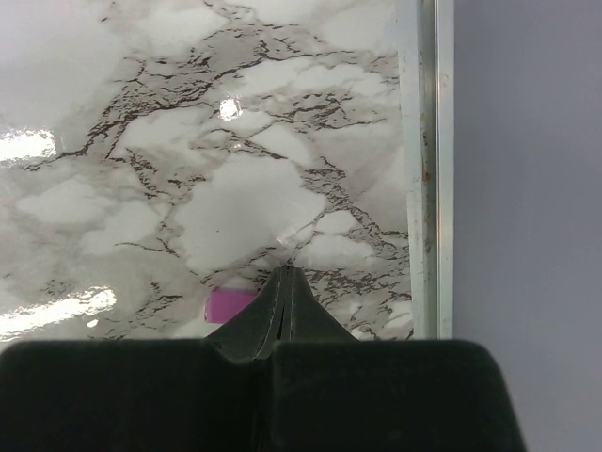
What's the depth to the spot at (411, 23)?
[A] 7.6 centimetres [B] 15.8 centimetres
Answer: [B]
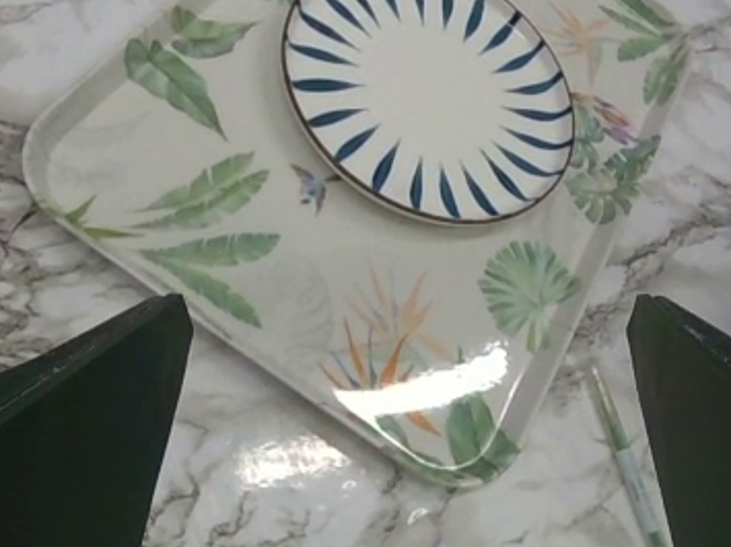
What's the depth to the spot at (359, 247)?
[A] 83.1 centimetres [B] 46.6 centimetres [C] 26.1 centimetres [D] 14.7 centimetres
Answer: [B]
